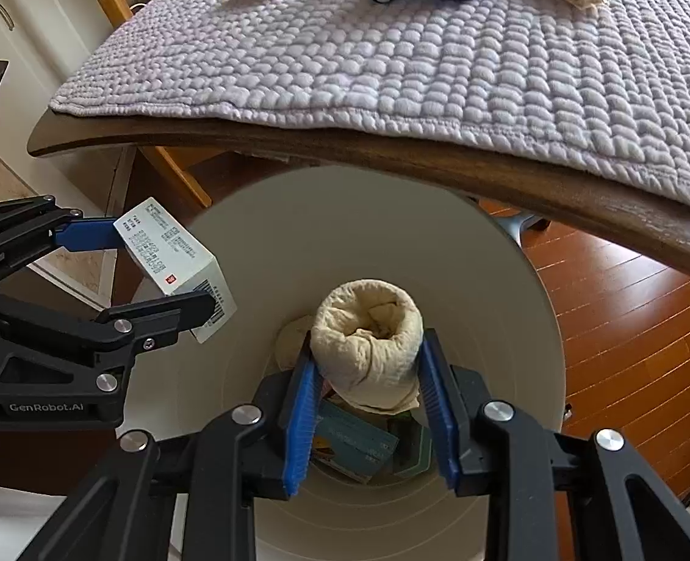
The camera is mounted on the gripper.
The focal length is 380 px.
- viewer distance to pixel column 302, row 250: 28.1 centimeters
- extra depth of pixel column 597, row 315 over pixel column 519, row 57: 71.6 centimeters
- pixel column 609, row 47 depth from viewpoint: 12.8 centimeters
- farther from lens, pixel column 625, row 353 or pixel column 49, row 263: pixel column 49, row 263
